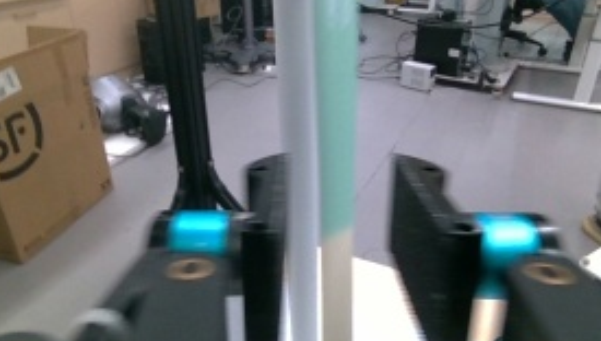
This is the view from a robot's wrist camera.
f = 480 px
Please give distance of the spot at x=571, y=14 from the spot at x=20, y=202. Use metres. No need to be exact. 3.42 metres
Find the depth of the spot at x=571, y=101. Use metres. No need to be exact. 2.79 metres
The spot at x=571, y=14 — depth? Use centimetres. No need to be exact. 321 centimetres
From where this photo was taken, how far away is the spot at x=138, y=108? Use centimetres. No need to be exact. 232 centimetres
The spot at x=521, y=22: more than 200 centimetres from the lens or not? yes
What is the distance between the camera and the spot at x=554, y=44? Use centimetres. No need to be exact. 363 centimetres
